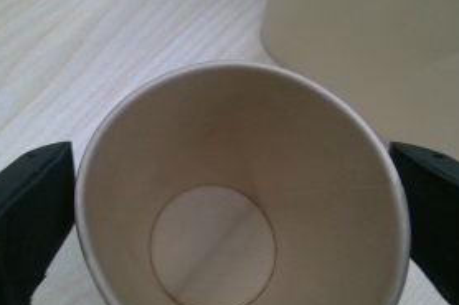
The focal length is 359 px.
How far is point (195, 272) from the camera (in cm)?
13.9
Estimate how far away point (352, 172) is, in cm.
8.7
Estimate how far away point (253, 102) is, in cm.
9.6
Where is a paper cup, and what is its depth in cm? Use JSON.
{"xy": [243, 210], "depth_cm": 15.2}
